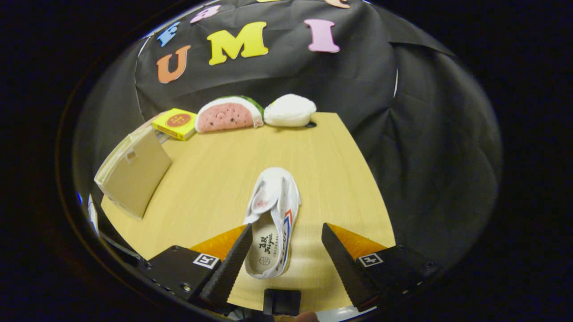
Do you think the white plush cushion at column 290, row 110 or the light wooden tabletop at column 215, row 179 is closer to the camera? light wooden tabletop
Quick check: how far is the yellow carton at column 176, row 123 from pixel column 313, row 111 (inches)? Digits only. 24.2
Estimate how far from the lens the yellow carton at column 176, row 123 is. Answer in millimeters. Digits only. 487
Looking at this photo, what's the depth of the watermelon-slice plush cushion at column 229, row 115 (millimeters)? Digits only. 472
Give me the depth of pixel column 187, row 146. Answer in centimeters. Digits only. 46.2
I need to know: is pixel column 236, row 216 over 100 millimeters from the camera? Yes
